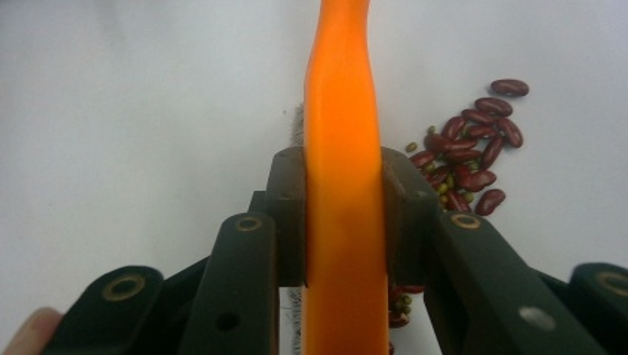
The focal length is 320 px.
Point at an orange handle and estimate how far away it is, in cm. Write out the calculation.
Pixel: (345, 306)
Endpoints: (307, 177), (381, 177)
Span in the image = 381 - 307 = 74 px
True span ≈ 2.0 cm
Distance from the camera = focal length * true span / span in the image = 320 * 2.0 / 74 = 8.6 cm
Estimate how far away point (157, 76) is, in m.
0.189
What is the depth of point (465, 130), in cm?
15.1
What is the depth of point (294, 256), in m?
0.077
